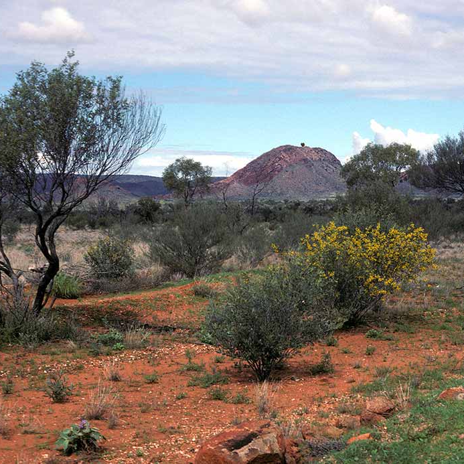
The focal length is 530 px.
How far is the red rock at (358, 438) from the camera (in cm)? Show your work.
Opposite edges: (346, 442), (372, 436)
True size ≈ 28.9 cm
Size in pixels = √((372 − 346)² + (442 − 436)²) = 27 px
Distance = focal length × true size / size in pixels = 530 × 28.9 / 27 = 567.3 cm
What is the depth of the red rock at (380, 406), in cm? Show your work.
Opposite edges: (365, 402), (396, 409)
True size ≈ 38.7 cm
Size in pixels = √((396 − 365)² + (409 − 402)²) = 32 px
Distance = focal length × true size / size in pixels = 530 × 38.7 / 32 = 641.0 cm
